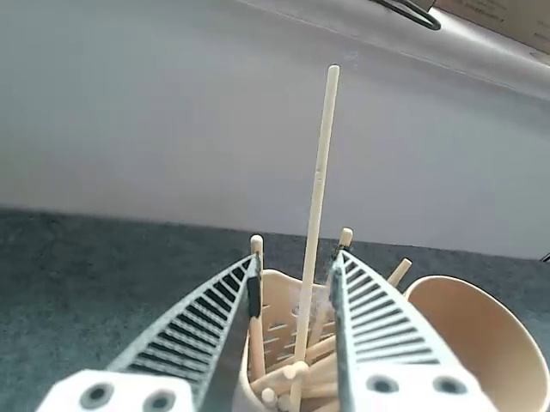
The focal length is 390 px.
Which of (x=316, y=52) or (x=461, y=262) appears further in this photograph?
(x=461, y=262)

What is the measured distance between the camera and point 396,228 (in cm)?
49.5

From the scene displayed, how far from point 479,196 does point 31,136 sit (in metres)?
0.482

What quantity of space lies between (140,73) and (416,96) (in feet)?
0.789

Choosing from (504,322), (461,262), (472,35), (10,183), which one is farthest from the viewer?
(461,262)

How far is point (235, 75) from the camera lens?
0.317 meters

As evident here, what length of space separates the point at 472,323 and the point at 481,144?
0.262 meters

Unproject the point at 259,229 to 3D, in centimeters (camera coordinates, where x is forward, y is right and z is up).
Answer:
(45.5, -1.7, -2.7)

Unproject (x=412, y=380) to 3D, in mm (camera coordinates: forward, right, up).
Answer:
(75, 26, -33)

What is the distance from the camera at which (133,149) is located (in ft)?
1.164

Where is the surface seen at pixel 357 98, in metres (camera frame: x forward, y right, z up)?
(0.349, 0.074, 0.098)

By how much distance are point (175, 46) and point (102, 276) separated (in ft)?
0.689

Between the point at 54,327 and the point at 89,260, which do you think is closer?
the point at 54,327

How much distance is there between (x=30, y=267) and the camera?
338 millimetres

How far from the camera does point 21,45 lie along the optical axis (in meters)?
0.276

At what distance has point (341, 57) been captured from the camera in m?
0.317

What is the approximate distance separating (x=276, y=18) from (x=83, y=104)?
16.9 centimetres

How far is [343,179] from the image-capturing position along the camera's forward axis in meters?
0.421

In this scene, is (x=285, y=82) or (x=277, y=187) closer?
(x=285, y=82)

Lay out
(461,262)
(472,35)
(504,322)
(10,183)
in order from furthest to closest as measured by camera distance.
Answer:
(461,262) > (10,183) > (472,35) > (504,322)

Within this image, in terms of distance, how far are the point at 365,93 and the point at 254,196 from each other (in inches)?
6.04

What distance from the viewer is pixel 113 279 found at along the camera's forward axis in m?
0.355

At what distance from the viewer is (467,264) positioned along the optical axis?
54.3 cm
